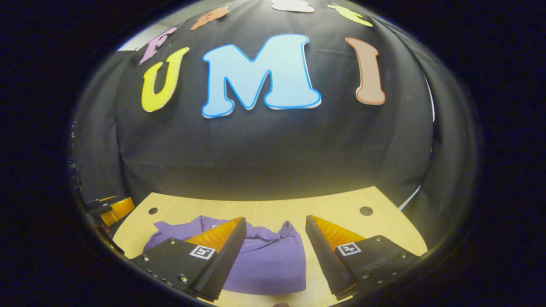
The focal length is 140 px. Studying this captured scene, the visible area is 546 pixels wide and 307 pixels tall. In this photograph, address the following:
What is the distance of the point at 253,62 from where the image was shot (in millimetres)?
297

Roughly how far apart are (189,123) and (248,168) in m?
0.274

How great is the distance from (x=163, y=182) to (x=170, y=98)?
0.439m

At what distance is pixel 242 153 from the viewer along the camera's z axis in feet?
1.343

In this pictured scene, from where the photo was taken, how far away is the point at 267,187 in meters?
0.458

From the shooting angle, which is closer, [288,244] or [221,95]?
[288,244]

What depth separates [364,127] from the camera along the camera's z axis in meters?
0.368

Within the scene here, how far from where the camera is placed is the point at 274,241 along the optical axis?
11.40 inches

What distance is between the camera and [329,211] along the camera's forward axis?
0.396 metres

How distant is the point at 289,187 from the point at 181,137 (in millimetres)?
443

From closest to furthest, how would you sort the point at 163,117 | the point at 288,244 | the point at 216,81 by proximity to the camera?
the point at 288,244, the point at 216,81, the point at 163,117

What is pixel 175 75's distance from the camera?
32.5 centimetres

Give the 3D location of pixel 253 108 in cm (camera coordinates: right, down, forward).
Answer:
(-5.6, -15.2, 35.2)

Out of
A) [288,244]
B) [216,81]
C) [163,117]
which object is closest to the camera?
[288,244]

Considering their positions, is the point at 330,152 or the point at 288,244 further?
the point at 330,152

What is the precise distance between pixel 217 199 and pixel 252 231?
23.2 centimetres

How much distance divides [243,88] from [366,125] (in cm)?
40.5

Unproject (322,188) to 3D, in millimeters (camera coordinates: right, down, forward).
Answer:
(175, 128, 461)

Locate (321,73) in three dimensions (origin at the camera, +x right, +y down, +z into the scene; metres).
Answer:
(0.132, -0.261, 0.298)

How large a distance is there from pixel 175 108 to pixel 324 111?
0.508m

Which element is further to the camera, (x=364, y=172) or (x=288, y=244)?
(x=364, y=172)

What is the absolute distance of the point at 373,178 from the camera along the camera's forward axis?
45.5 cm

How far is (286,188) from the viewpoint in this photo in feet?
1.505
